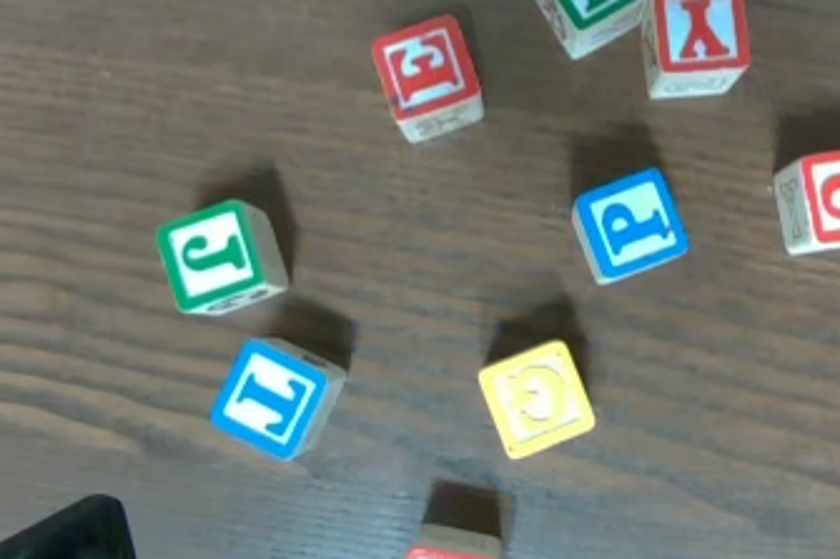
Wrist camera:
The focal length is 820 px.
- Suppose a straight sweep across the picture passes the red-framed cube at pixel (420, 53) and then the blue-framed cube at pixel (625, 214). Does it end on the left or right side?
- Right.
- If this camera image were flipped horizontally once, which side of the red-framed cube at pixel (420, 53) would the blue-framed cube at pixel (625, 214) be on: left or right?
- Left.
